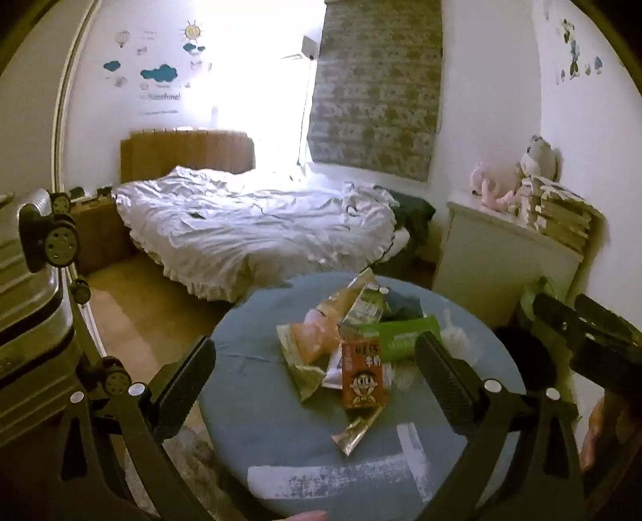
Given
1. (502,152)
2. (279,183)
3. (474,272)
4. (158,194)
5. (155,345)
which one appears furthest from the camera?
(279,183)

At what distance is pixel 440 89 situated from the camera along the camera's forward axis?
1369 millimetres

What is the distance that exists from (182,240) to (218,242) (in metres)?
0.28

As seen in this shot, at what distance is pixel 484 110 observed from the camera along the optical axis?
4.067ft

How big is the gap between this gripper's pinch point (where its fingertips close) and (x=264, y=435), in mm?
189

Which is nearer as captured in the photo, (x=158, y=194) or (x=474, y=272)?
(x=474, y=272)

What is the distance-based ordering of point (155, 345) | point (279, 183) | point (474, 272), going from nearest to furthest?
point (474, 272), point (155, 345), point (279, 183)

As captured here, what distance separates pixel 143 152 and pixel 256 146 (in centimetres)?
137.1

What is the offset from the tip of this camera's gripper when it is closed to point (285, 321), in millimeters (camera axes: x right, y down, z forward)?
(-51, 58, 288)

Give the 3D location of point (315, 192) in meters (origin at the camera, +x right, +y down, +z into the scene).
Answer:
(0.001, -0.606, 1.930)

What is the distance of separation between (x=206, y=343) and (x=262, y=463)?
197 mm

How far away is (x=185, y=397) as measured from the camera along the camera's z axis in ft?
0.24

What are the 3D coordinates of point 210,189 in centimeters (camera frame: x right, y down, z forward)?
(-97.4, -73.1, 207.7)

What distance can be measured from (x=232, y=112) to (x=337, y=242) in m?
2.47

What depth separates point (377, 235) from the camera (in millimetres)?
1099

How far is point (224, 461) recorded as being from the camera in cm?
18.9

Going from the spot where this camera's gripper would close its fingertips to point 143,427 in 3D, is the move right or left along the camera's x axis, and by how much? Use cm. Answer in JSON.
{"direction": "left", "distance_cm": 4.7}

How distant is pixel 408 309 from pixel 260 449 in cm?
27.7

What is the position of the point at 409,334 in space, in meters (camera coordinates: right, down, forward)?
(0.132, 0.094, 0.322)

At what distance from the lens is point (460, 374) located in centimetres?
7.0

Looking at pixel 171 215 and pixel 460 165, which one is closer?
pixel 171 215

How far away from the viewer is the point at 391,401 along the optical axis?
279mm

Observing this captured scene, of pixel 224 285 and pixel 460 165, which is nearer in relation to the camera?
pixel 224 285

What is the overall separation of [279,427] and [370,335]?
0.541 feet

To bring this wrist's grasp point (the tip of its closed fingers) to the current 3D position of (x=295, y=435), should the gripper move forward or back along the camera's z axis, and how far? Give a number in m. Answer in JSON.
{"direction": "forward", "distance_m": 0.101}

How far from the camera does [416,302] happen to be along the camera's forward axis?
14.09 inches

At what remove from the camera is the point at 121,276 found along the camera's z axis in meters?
1.50
